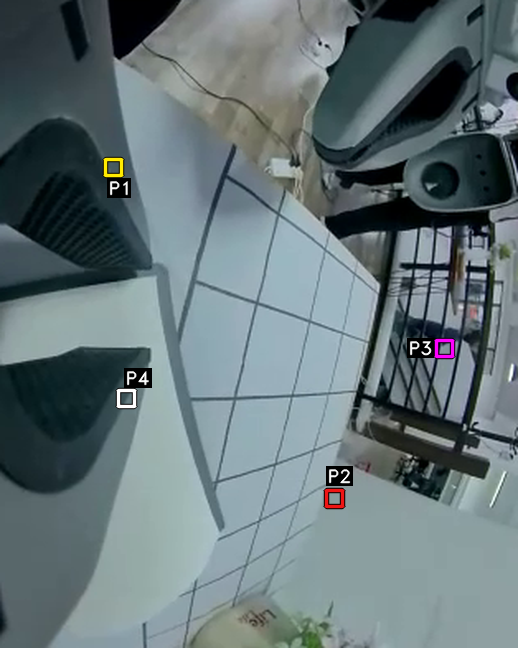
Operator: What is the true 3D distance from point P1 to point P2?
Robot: ~106.5 centimeters
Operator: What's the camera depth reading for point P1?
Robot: ~5.1 centimeters
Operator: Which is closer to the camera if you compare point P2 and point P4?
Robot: Point P4
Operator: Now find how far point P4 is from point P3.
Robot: ~261.6 centimeters
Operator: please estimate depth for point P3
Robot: ~198.2 centimeters
